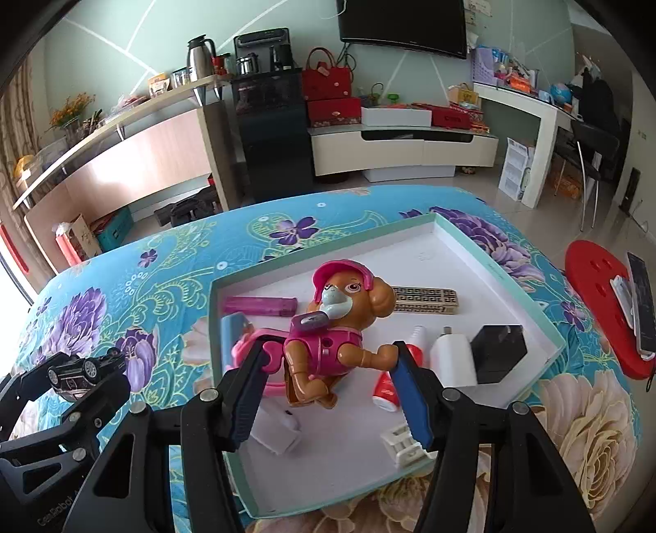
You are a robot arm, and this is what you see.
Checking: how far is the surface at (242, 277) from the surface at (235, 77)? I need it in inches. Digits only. 42.5
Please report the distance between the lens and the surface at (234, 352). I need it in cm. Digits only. 16.4
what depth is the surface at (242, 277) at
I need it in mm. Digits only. 262
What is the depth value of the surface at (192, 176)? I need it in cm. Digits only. 120.7
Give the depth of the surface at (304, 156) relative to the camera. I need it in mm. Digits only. 1143
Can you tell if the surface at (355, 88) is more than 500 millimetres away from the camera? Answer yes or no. yes
